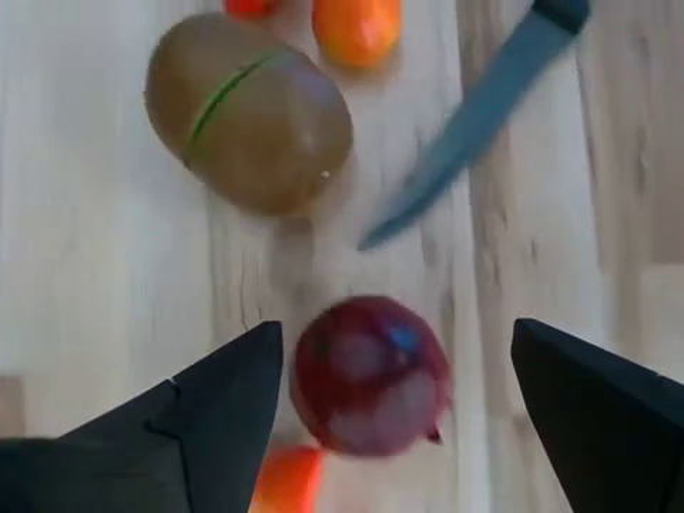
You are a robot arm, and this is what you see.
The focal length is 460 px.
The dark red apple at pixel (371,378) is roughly 0.05 metres across.
